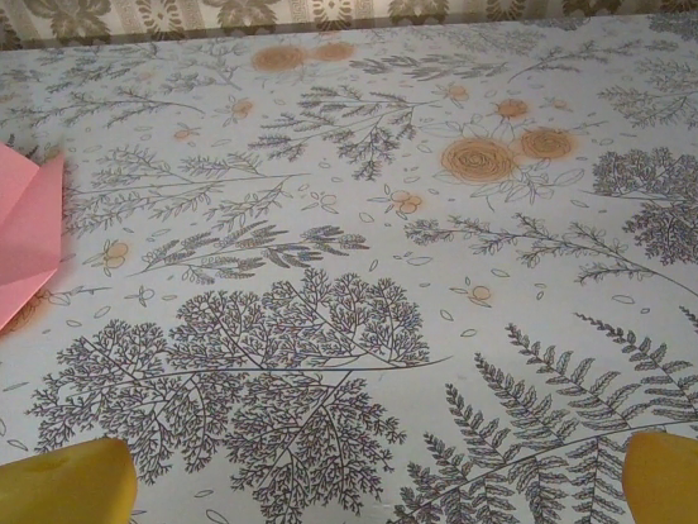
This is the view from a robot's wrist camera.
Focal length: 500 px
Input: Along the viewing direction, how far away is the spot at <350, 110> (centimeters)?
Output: 31.3 centimeters.
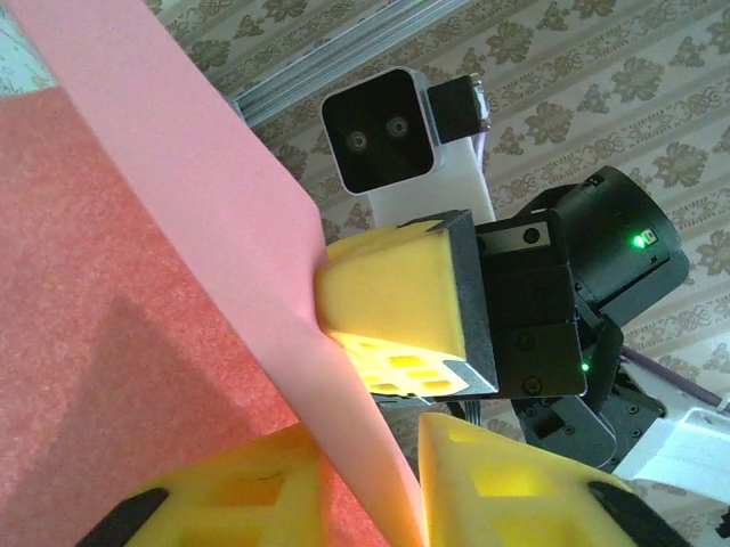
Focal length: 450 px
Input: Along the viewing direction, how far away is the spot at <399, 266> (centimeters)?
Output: 10.4 centimeters.
